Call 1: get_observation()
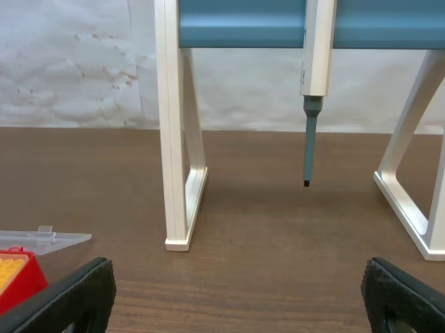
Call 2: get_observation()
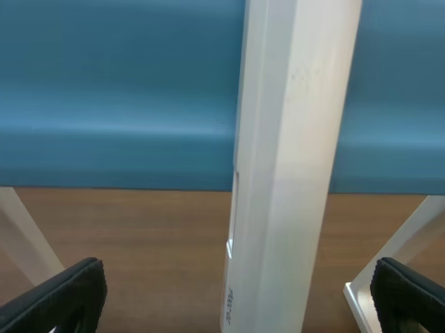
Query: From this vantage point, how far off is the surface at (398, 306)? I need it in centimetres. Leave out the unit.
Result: 8.1
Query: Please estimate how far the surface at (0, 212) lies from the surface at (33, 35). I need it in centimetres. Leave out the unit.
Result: 13.3
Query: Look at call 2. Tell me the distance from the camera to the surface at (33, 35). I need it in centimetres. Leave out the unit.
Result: 9.3
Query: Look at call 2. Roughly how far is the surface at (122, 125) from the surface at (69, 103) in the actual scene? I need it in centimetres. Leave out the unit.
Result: 1.8
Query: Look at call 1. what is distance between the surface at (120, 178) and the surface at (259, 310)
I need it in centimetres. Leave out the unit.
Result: 30.3
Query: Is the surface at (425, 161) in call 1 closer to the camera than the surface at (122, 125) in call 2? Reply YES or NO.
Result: NO.
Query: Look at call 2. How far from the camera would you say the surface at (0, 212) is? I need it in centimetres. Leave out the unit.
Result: 18.2
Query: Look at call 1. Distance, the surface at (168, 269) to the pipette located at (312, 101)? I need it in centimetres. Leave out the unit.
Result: 22.4
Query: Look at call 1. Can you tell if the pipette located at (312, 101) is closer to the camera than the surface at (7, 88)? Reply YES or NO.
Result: YES.
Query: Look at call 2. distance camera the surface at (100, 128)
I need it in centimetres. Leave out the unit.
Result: 10.0
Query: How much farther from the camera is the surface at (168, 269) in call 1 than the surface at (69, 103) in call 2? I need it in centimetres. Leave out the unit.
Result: 22.3
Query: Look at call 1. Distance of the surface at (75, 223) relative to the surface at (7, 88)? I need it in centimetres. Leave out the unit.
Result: 42.3
